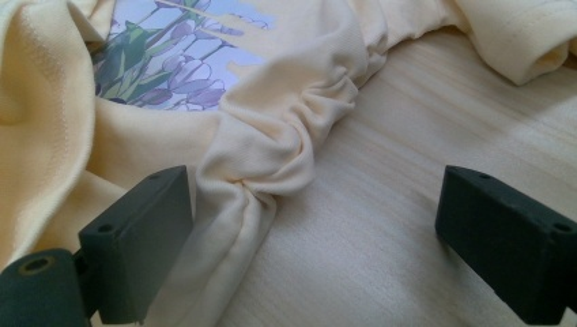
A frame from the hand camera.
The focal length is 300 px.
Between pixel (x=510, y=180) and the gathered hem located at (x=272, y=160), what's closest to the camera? The gathered hem located at (x=272, y=160).
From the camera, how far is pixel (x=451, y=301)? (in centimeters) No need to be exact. 9 centimeters.
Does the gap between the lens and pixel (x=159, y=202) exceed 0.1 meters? No.
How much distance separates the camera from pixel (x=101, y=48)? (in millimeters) 148 millimeters.
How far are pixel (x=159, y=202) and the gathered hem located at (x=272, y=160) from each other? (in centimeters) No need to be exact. 3 centimeters.
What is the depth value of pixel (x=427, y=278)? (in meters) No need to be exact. 0.10 meters.
